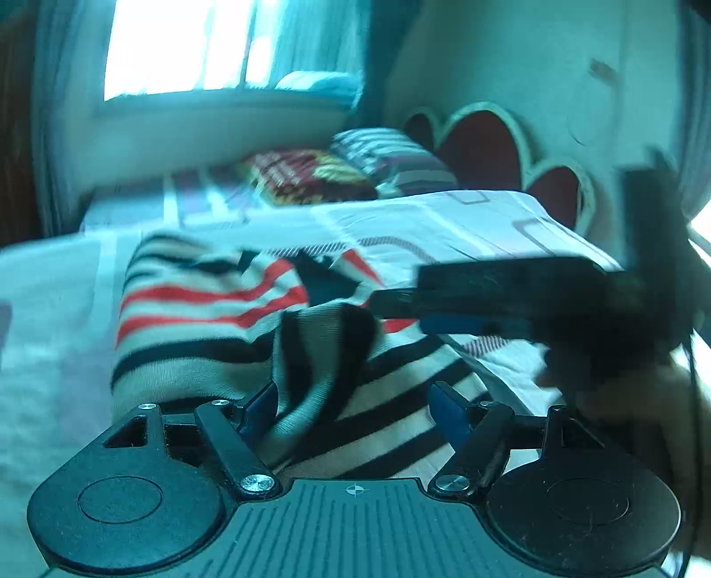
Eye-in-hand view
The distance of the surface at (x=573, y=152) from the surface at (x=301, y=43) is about 2.61 m.
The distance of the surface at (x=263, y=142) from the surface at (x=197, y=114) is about 0.44 m.
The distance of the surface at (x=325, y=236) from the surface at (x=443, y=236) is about 0.21 m.
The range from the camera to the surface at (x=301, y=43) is 2.35 m.
